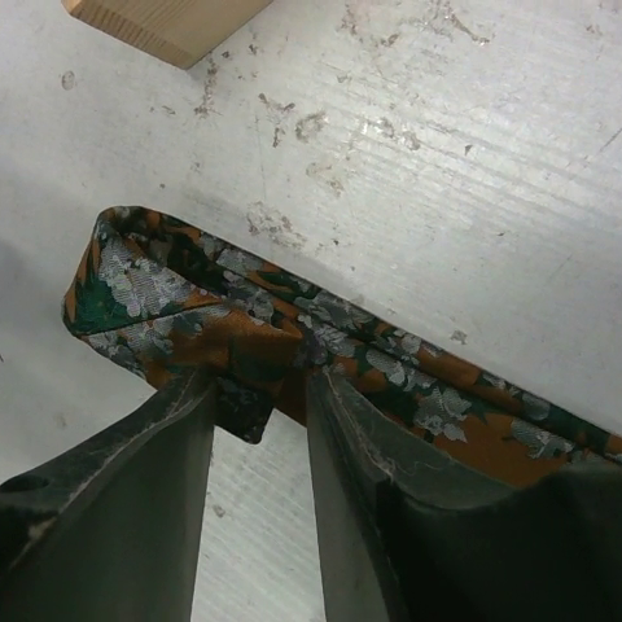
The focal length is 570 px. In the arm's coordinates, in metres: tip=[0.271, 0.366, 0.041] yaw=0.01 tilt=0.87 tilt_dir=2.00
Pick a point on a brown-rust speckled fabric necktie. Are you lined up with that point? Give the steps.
Brown-rust speckled fabric necktie: pixel (179, 303)
Where the gripper would land if lowered vertically: (257, 379)
Gap right in the picture ~ -0.019 m
Gap up in the picture ~ 0.020 m
Picture right, in the arm's axes = (cos(yaw), sin(yaw)) = (cos(0.01), sin(0.01)) = (1.000, 0.010)
Picture up, in the arm's axes = (-sin(yaw), cos(yaw)) = (-0.010, 1.000)
Move = gap right * picture right + gap up * picture up = -0.019 * (1.000, 0.010) + 0.020 * (-0.010, 1.000) = (-0.019, 0.020) m
Target = tip + move = (0.271, 0.366) + (-0.019, 0.020) = (0.252, 0.386) m
Length of the move = sqrt((-0.019)**2 + 0.020**2) = 0.028 m
Lined up (within 0.02 m)? 0.028 >= 0.02, so no
